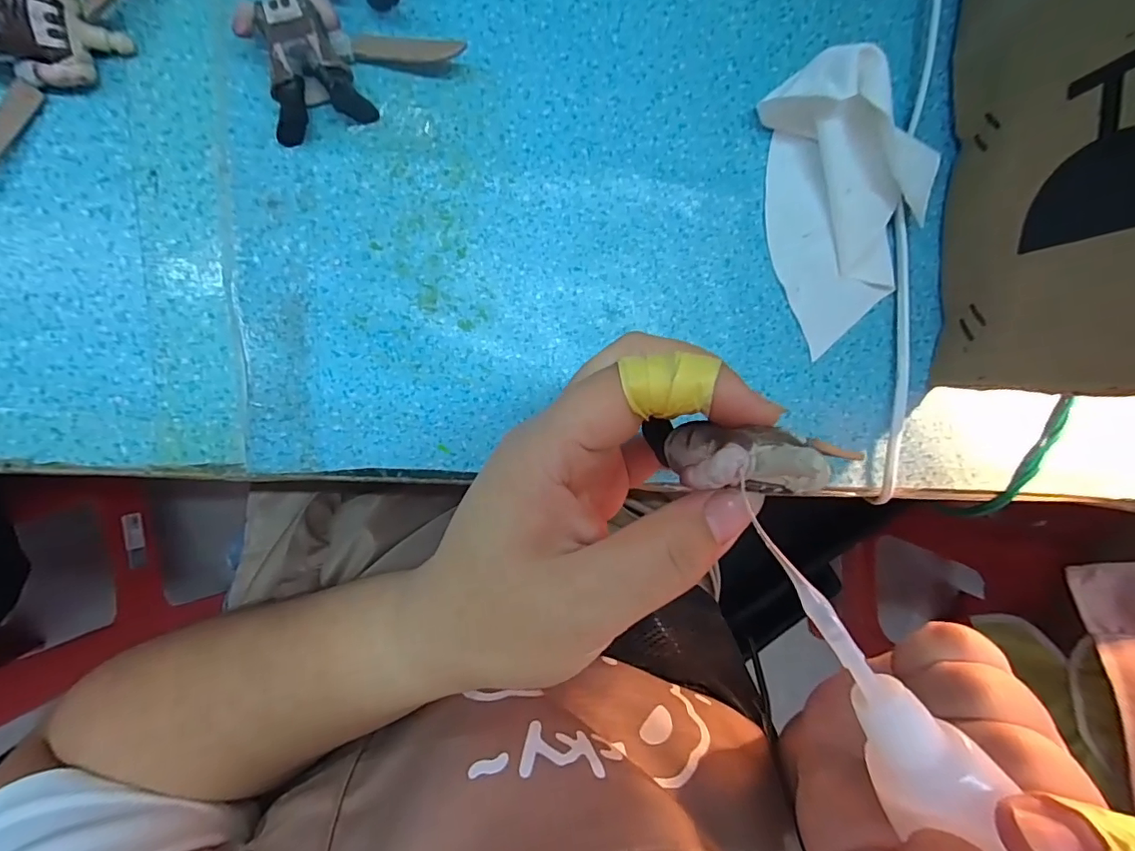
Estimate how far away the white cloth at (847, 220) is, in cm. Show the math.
Opposite edges: (825, 49), (823, 355)
True size ~ 13.5 cm
Apparent size = sqrt((825 - 823)**2 + (355 - 49)**2) = 306 px
Focal length ~ 500 px
Depth = focal length * true size / apparent size = 500 * 13.5 / 306 = 22.1 cm
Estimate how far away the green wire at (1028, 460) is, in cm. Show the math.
Opposite edges: (950, 514), (1073, 397)
True size ~ 9.0 cm
Apparent size = sqrt((1073 - 950)**2 + (514 - 397)**2) = 170 px
Depth = focal length * true size / apparent size = 500 * 9.0 / 170 = 26.5 cm
